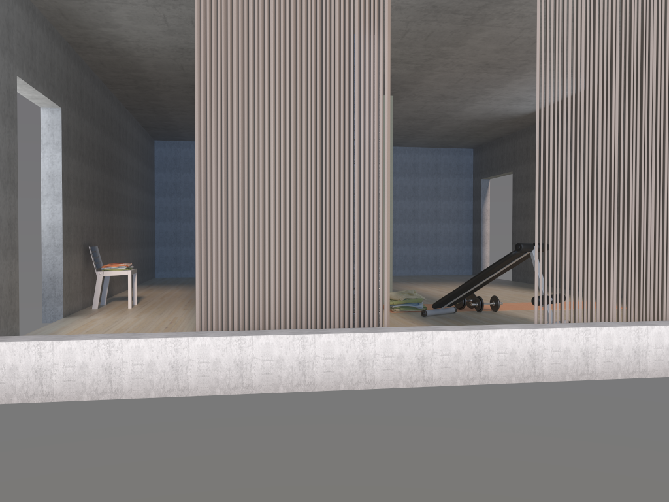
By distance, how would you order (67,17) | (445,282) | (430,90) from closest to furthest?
(67,17), (430,90), (445,282)

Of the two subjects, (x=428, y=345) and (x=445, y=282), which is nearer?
(x=428, y=345)

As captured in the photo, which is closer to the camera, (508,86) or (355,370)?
(355,370)

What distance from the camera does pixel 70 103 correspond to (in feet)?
19.6

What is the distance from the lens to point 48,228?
18.6ft

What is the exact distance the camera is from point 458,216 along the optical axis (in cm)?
1269

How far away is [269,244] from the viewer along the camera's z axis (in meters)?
3.33

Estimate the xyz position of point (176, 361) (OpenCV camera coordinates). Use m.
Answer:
(-0.82, 0.58, 3.03)

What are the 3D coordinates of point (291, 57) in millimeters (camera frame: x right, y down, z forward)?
(-244, -1099, 3297)

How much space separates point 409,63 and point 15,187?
424 centimetres

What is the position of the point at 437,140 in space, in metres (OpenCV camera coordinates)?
(2.07, -2.22, 11.68)

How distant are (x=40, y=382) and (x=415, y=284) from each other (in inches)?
300

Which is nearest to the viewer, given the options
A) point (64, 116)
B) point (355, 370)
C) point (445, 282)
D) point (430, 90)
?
point (355, 370)

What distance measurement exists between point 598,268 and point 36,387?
3279 mm

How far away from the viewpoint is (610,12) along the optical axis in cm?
360

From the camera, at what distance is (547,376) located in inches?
132

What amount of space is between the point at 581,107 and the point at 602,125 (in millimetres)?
204

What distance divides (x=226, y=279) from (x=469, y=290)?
10.0 feet

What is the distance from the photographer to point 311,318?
336 centimetres

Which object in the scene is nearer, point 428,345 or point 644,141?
point 428,345

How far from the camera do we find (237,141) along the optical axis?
3272 mm

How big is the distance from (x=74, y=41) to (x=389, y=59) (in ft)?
12.9

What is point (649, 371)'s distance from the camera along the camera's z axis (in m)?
3.46
